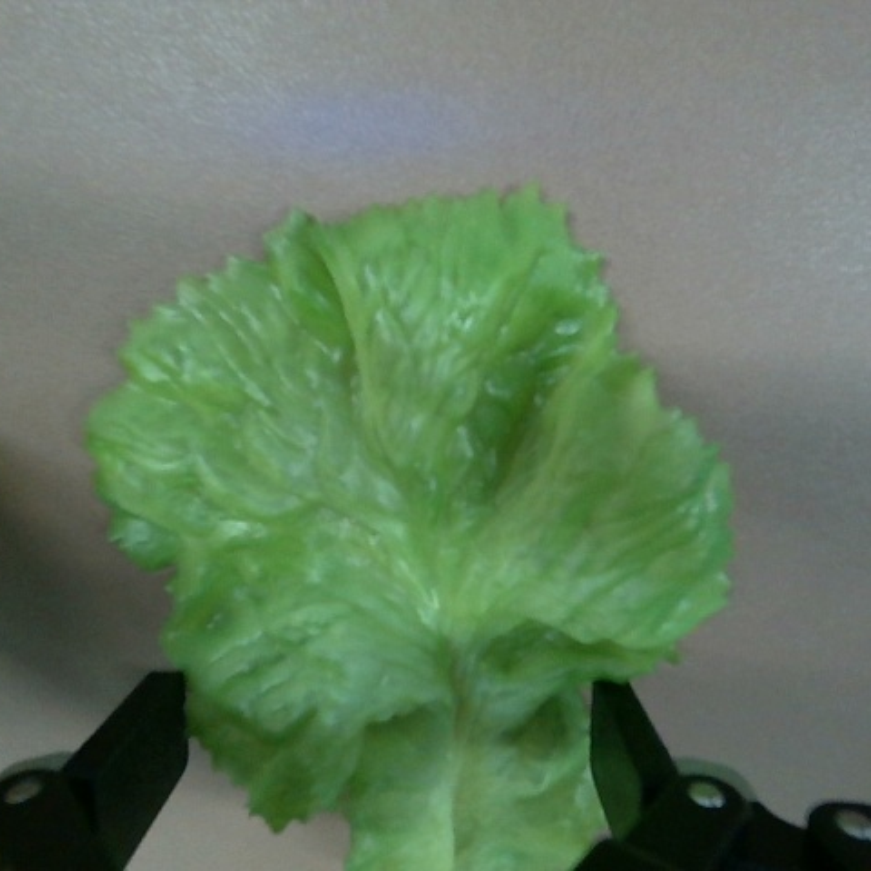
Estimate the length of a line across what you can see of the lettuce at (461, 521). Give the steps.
Actual size ~ 10.0 cm
Opposite edges: (189, 691), (659, 399)
Size in pixels = sqrt((659 - 189)**2 + (691 - 399)**2) = 553 px
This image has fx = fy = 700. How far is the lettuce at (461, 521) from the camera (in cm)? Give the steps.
Distance = focal length * actual size / size in pixels = 700 * 10.0 / 553 = 12.7 cm
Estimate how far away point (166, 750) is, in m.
0.140
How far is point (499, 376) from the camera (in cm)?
12.3
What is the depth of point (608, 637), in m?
0.123
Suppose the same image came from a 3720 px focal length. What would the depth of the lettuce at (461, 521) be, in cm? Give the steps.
Distance = focal length * actual size / size in pixels = 3720 * 10.0 / 553 = 67.3 cm
